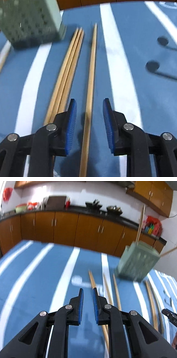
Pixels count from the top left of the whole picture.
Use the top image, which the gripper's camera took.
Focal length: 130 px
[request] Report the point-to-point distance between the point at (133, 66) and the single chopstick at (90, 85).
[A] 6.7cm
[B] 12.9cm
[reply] A
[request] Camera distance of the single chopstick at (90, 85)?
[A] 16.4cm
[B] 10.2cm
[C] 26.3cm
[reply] A
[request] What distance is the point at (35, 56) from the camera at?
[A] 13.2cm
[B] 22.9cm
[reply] B
